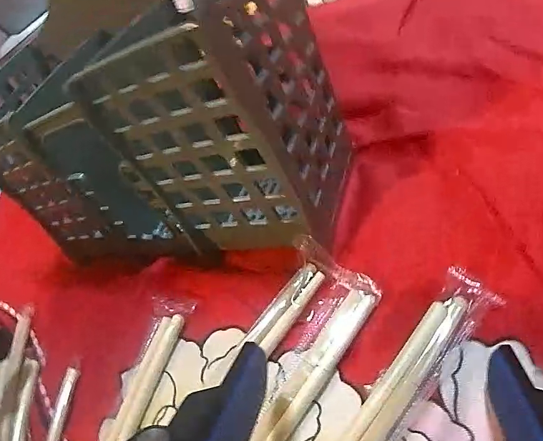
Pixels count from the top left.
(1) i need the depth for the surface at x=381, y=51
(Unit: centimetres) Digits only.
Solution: 24.5
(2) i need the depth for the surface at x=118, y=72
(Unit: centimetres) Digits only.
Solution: 12.9
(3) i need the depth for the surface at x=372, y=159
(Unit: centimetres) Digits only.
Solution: 19.3
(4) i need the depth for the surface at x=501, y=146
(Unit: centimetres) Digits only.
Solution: 15.6
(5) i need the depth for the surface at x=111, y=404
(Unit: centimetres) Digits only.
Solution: 17.0
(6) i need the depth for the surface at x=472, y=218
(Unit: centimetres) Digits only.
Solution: 14.6
